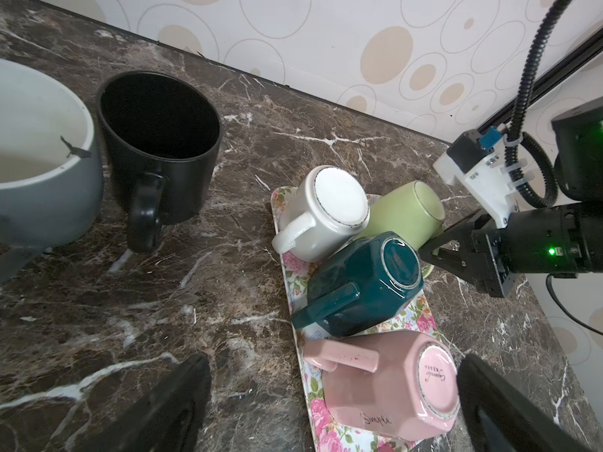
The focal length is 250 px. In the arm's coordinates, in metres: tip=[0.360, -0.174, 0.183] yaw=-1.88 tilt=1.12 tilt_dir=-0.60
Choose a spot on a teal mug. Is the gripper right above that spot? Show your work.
Teal mug: at (367, 281)
Spot straight below the gripper: (228, 391)
Offset right in the picture ≈ 0.077 m
Offset up in the picture ≈ 0.073 m
Picture right, in the arm's axes = (cos(yaw), sin(yaw)) = (cos(-1.88), sin(-1.88)) = (-0.304, -0.953)
Picture up, in the arm's axes = (-sin(yaw), cos(yaw)) = (0.953, -0.304)
Move = offset right × picture right + offset up × picture up = 0.077 × (-0.304, -0.953) + 0.073 × (0.953, -0.304) = (0.046, -0.096) m
New position = tip + move = (0.360, -0.174) + (0.046, -0.096) = (0.406, -0.270) m
Length of the move = √(0.046² + (-0.096)²) = 0.106 m
Lined up (within 0.02 m)? 0.106 ≥ 0.02, so no
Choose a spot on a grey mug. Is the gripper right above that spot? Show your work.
Grey mug: at (38, 200)
Spot straight below the gripper: (228, 391)
Offset right in the picture ≈ -0.136 m
Offset up in the picture ≈ 0.080 m
Picture right, in the arm's axes = (cos(yaw), sin(yaw)) = (cos(-1.88), sin(-1.88)) = (-0.304, -0.953)
Picture up, in the arm's axes = (-sin(yaw), cos(yaw)) = (0.953, -0.304)
Move = offset right × picture right + offset up × picture up = -0.136 × (-0.304, -0.953) + 0.080 × (0.953, -0.304) = (0.118, 0.105) m
New position = tip + move = (0.360, -0.174) + (0.118, 0.105) = (0.478, -0.069) m
Length of the move = √(0.118² + 0.105²) = 0.158 m
Lined up (within 0.02 m)? 0.158 ≥ 0.02, so no
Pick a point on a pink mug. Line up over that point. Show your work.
Pink mug: at (390, 375)
Spot straight below the gripper: (228, 391)
Offset right in the picture ≈ 0.095 m
Offset up in the picture ≈ 0.007 m
Picture right, in the arm's axes = (cos(yaw), sin(yaw)) = (cos(-1.88), sin(-1.88)) = (-0.304, -0.953)
Picture up, in the arm's axes = (-sin(yaw), cos(yaw)) = (0.953, -0.304)
Move = offset right × picture right + offset up × picture up = 0.095 × (-0.304, -0.953) + 0.007 × (0.953, -0.304) = (-0.022, -0.093) m
New position = tip + move = (0.360, -0.174) + (-0.022, -0.093) = (0.338, -0.267) m
Length of the move = √((-0.022)² + (-0.093)²) = 0.096 m
Already lined up (within 0.02 m)? 0.096 ≥ 0.02, so no
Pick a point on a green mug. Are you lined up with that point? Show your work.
Green mug: at (407, 212)
Spot straight below the gripper: (228, 391)
Offset right in the picture ≈ 0.151 m
Offset up in the picture ≈ 0.169 m
Picture right, in the arm's axes = (cos(yaw), sin(yaw)) = (cos(-1.88), sin(-1.88)) = (-0.304, -0.953)
Picture up, in the arm's axes = (-sin(yaw), cos(yaw)) = (0.953, -0.304)
Move = offset right × picture right + offset up × picture up = 0.151 × (-0.304, -0.953) + 0.169 × (0.953, -0.304) = (0.115, -0.195) m
New position = tip + move = (0.360, -0.174) + (0.115, -0.195) = (0.475, -0.369) m
Length of the move = √(0.115² + (-0.195)²) = 0.226 m
Lined up (within 0.02 m)? 0.226 ≥ 0.02, so no
